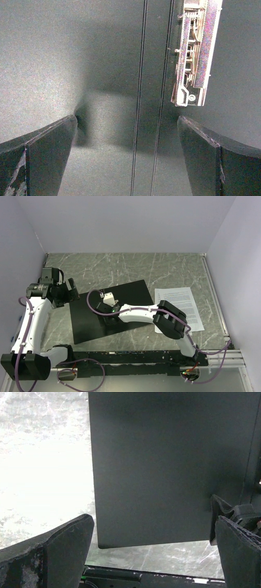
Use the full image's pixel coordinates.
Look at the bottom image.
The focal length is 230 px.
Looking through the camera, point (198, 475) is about 13.2 inches away.
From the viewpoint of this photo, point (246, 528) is 9.5 inches away.
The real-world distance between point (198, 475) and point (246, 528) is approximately 4.7 inches.
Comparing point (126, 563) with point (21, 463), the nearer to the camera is point (21, 463).
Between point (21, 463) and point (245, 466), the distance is 12.6 inches.
